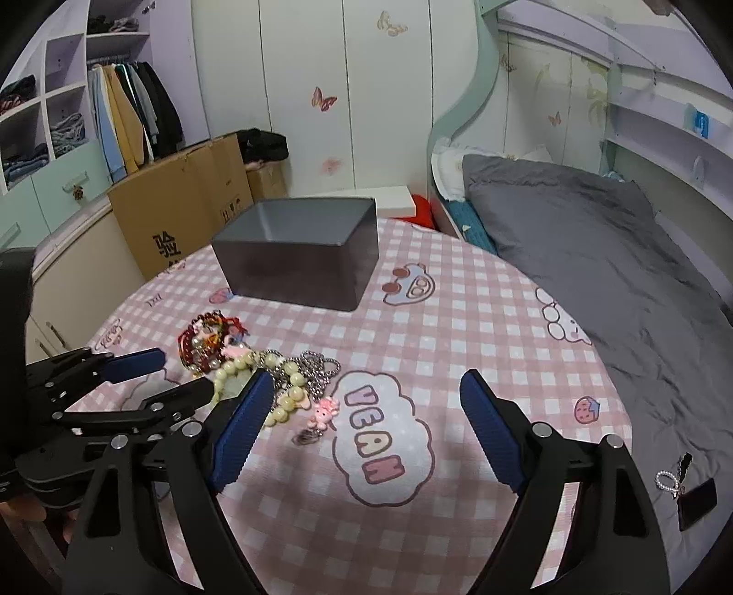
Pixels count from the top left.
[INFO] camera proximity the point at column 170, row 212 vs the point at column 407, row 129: The point at column 170, row 212.
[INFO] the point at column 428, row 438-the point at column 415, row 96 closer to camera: The point at column 428, row 438.
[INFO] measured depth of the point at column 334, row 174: 135 centimeters.
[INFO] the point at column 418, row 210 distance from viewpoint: 123 centimeters.
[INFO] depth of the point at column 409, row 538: 11 centimeters.
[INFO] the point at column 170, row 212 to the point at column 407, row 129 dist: 109 centimeters.
